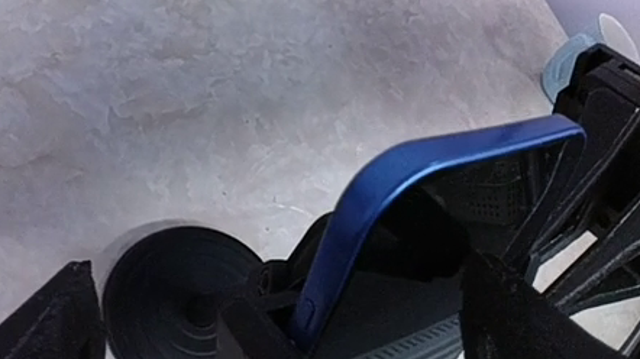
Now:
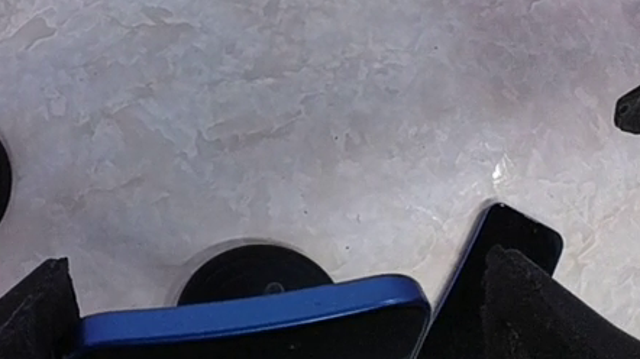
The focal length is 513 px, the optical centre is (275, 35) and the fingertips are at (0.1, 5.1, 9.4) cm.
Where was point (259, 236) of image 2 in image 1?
[181, 218]
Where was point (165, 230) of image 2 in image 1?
[80, 212]
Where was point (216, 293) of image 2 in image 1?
[148, 278]
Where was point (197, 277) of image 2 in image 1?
[124, 262]
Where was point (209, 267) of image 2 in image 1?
[135, 251]
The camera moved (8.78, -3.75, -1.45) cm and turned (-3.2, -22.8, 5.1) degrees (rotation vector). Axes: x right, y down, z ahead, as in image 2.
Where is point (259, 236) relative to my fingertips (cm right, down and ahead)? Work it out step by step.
In image 1: (181, 218)
Lens distortion: small
With the camera's turn undone = (181, 218) rotated by (3.2, 22.8, -5.1) degrees = (403, 187)
Disparity in x = 403 − 259 = 144 px
Pixels from centre = 403 − 275 = 128 px
Depth = (focal length × move right − pixels from centre × move ahead) ÷ disparity = (513 × 8.78 − 128 × (-1.45)) ÷ 144 = (4504.14 − (-185.6)) ÷ 144 = 4689.74 ÷ 144 = 32.6 cm
Right of the camera ≈ -1.0 cm
Down from the camera ≈ 13.5 cm
Offset = (right, down, depth) − fingertips = (-1.0, 13.5, 32.6) − (0.1, 5.1, 9.4) = (-1.1, 8.4, 23.2) cm
Between the fingers? no
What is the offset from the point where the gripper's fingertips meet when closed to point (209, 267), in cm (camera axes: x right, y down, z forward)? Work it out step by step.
In image 1: (135, 251)
Lens distortion: large, but it mostly cancels out here
With the camera's turn undone = (135, 251) rotated by (3.2, 22.8, -5.1) degrees = (361, 216)
Disparity in x = 361 − 209 = 152 px
Pixels from centre = 361 − 275 = 86 px
Depth = (focal length × move right − pixels from centre × move ahead) ÷ disparity = (513 × 8.78 − 86 × (-1.45)) ÷ 152 = (4504.14 − (-124.7)) ÷ 152 = 4628.84 ÷ 152 = 30.5 cm
Right of the camera ≈ -4.2 cm
Down from the camera ≈ 14.8 cm
Offset = (right, down, depth) − fingertips = (-4.2, 14.8, 30.5) − (0.1, 5.1, 9.4) = (-4.3, 9.7, 21.1) cm
Between the fingers? no
